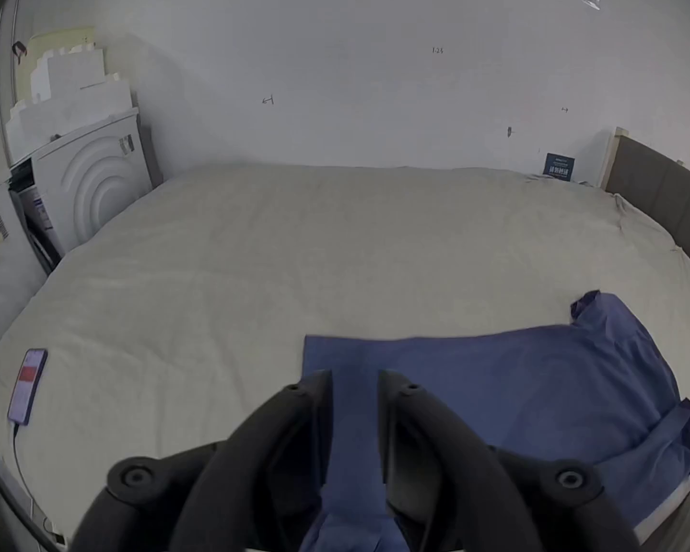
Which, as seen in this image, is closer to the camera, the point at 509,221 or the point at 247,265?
the point at 247,265

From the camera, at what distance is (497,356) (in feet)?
1.102

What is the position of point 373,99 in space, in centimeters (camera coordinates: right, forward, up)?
(10.1, 86.8, 65.9)

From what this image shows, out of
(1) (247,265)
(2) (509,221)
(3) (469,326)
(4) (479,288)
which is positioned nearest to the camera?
(3) (469,326)

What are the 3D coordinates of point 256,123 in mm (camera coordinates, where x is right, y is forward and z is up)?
(-368, 952, 614)

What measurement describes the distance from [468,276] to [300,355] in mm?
323

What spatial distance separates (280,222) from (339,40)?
733 mm

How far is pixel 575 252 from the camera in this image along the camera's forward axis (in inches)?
20.05

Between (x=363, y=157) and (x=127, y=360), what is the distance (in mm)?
1016

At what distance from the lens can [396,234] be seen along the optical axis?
1.888ft

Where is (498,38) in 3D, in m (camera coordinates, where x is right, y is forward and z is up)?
(0.574, 0.635, 0.882)

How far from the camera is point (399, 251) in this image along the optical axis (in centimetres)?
53.0

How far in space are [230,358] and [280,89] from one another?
0.977 m

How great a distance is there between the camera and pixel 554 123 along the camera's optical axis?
31.86 inches

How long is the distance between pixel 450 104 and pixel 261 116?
753 millimetres

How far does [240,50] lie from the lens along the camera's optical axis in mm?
751

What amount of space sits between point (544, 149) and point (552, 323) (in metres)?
0.979

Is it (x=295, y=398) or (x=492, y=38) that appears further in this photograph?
(x=492, y=38)

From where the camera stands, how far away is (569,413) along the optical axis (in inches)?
9.98

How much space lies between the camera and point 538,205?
0.697 meters

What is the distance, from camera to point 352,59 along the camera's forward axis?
0.774 meters

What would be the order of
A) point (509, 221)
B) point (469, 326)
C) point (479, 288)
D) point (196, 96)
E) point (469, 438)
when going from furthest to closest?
point (196, 96) > point (509, 221) > point (479, 288) > point (469, 326) > point (469, 438)

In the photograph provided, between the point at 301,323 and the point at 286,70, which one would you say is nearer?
the point at 301,323
